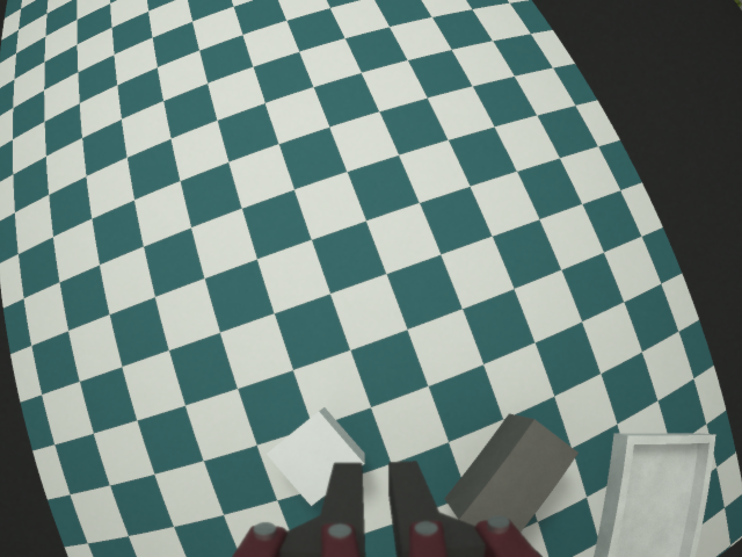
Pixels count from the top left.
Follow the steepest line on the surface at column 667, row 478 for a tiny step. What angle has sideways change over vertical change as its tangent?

90 degrees

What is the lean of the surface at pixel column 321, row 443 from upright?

90 degrees

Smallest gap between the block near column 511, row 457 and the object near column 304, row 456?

2.6 inches

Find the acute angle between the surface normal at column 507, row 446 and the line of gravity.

89 degrees

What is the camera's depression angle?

78 degrees

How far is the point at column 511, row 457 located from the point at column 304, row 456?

4.9 inches

